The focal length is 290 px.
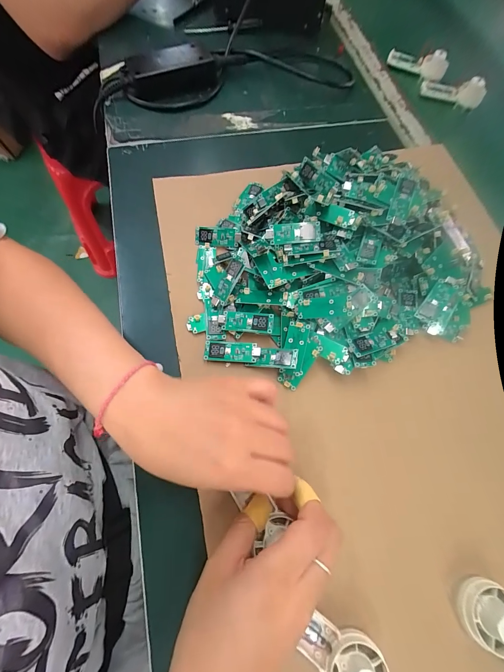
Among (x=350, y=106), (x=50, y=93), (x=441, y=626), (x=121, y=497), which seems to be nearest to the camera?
(x=441, y=626)

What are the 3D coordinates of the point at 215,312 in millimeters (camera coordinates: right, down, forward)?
(-36, -23, 283)

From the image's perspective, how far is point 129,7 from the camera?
1.567ft

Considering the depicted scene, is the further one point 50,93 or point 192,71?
point 50,93

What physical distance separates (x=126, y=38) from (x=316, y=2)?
290 mm

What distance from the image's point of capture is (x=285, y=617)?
0.515 ft

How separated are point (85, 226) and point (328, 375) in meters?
0.979

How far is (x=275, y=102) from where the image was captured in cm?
41.0

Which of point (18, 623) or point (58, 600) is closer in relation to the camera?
point (18, 623)

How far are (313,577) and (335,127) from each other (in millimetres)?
508

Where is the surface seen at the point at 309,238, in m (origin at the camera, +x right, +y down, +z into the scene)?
(0.054, -0.093, 0.275)

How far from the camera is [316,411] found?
26.2 centimetres

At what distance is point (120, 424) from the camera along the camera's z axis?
0.180 meters

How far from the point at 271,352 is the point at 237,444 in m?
0.112

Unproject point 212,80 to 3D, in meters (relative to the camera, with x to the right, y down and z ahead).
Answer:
(-0.056, -0.357, 0.404)

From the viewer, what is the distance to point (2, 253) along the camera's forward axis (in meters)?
0.232

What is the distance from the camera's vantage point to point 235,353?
0.877ft

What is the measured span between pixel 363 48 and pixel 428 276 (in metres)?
0.421

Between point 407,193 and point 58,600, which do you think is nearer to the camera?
point 58,600

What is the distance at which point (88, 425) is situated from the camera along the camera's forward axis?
0.264m

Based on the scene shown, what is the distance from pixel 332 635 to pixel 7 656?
0.187 m

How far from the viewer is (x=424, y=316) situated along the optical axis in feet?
0.943

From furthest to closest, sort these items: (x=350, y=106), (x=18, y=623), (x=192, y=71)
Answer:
(x=350, y=106), (x=192, y=71), (x=18, y=623)
